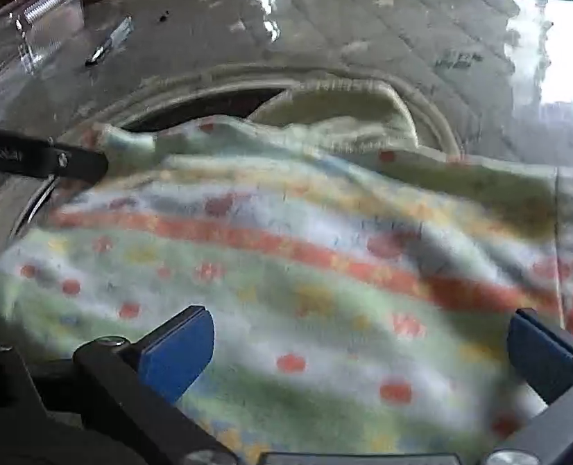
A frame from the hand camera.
> What's the depth of point 431,138 in this frame?
approx. 10.4 in
> Find the distance between point 193,293 and the camera.
approx. 7.5 in
> what's the real distance point 305,369 to point 261,403
approx. 0.7 in
> Report the depth value at point 305,369.
approx. 6.1 in
> How far apart are point 119,427 and the pale green garment at 318,256 in real space, point to point?
approx. 5.1 in
> The pale green garment at 318,256 is how far from the camera?
approx. 7.6 in
> Determine whether point 261,403 is positioned farther from the camera than point 119,427. (Y/N)
Y
> Point 464,48 is how far from the camera?
approx. 13.6 in
